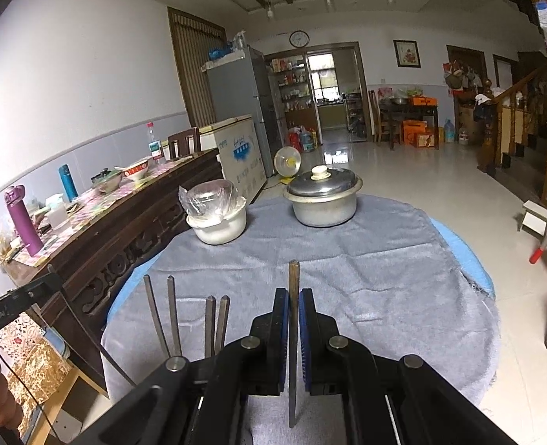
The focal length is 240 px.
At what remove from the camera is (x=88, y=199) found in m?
0.842

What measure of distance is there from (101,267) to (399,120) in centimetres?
454.7

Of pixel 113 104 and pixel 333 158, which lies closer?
pixel 113 104

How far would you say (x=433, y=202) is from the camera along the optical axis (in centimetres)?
179.6

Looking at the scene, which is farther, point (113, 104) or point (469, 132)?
point (469, 132)

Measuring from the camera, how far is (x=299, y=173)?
3150 mm

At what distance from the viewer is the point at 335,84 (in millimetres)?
4219

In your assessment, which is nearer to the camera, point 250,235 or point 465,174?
point 250,235

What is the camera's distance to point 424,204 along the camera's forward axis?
1.785 metres

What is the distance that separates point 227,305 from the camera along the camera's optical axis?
0.176m

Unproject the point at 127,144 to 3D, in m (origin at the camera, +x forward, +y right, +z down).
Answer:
(1.664, -1.222, -0.651)

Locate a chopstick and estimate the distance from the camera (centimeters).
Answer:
(294, 274), 12.4 centimeters

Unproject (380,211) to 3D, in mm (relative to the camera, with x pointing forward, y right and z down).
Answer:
(647, 307, -33)

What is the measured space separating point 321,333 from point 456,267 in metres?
0.452

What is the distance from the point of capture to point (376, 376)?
0.059 metres

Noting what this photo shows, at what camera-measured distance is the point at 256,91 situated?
2711 mm

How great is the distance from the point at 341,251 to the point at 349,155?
11.057ft

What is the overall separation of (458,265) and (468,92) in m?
5.098
